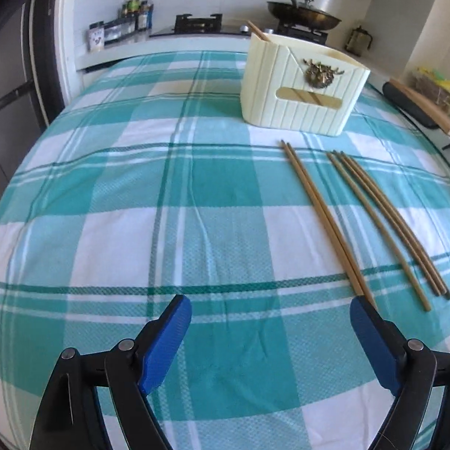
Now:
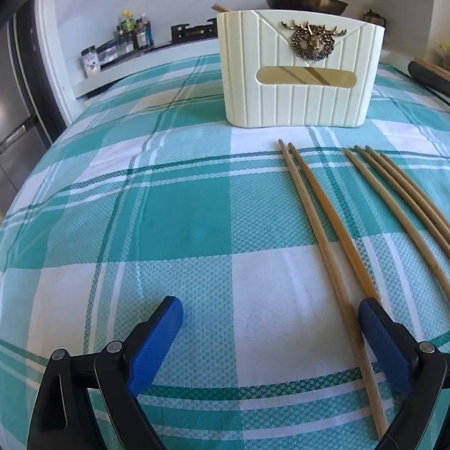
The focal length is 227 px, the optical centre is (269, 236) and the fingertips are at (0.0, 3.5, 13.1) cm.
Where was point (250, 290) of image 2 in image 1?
[277, 228]
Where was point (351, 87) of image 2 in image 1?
[337, 109]
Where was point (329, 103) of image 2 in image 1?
[319, 118]
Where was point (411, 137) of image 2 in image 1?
[374, 147]
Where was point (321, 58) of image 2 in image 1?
[322, 87]
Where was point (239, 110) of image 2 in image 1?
[256, 114]
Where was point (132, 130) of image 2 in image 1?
[159, 111]
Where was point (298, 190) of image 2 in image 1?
[299, 175]
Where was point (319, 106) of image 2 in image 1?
[312, 119]
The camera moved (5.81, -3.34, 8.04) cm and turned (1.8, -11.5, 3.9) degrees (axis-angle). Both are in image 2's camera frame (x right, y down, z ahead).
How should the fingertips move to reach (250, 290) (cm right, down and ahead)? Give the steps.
Same point in image 1: (277, 228)
Lens distortion: small
Without the rotation = (277, 228) rotated by (-1.8, 11.5, -3.9) degrees = (323, 233)
Disparity in x = 323 − 250 = 73 px
Pixels from centre = 323 − 269 = 54 px
Depth = (focal length × move right − pixels from centre × move ahead) / disparity = (227 × 5.81 − 54 × 8.04) / 73 = (1318.87 − 434.16) / 73 = 884.71 / 73 = 12.1 cm
Right of the camera = (x − centre x) × depth / focal length = (250 − 269) × 12.1 / 227 = -1.0 cm
Down from the camera = (y − centre y) × depth / focal length = (290 − 236) × 12.1 / 227 = 2.9 cm
Offset = (right, down, depth) − fingertips = (-1.0, 2.9, 12.1) − (0.0, 3.5, 13.1) = (-1.0, -0.6, -1.0) cm
Between the fingers? yes
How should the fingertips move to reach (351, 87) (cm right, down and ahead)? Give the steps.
Same point in image 1: (337, 109)
Lens distortion: too large to triangulate
Depth by eye ≈ 18.0 cm
Right of the camera ≈ 8.2 cm
Down from the camera ≈ -14.9 cm
Offset = (right, down, depth) − fingertips = (8.2, -14.9, 18.0) − (0.0, 3.5, 13.1) = (8.2, -18.4, 4.9) cm
Between the fingers? no
